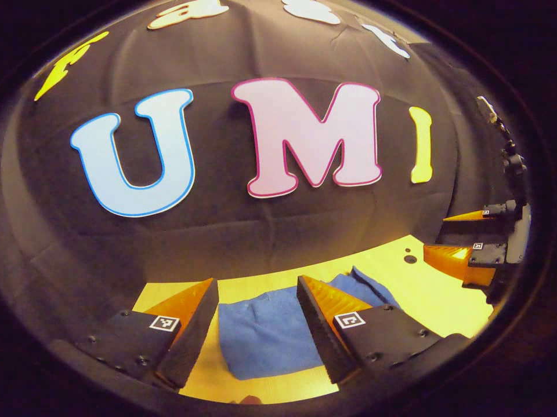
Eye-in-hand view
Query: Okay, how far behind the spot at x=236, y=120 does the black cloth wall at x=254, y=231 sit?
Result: approx. 14.8 centimeters
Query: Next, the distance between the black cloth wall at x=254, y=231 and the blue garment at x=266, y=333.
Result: approx. 29.4 centimeters
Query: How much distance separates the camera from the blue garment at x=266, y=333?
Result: approx. 34.7 centimeters
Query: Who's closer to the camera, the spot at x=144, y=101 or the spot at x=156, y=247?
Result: the spot at x=144, y=101
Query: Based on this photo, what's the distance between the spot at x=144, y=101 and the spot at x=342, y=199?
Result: approx. 53.1 centimeters
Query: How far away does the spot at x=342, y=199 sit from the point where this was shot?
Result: approx. 47.5 centimeters
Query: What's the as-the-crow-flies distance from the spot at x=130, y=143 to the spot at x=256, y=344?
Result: approx. 56.8 centimeters
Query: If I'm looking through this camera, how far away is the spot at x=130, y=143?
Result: approx. 26.2 centimeters
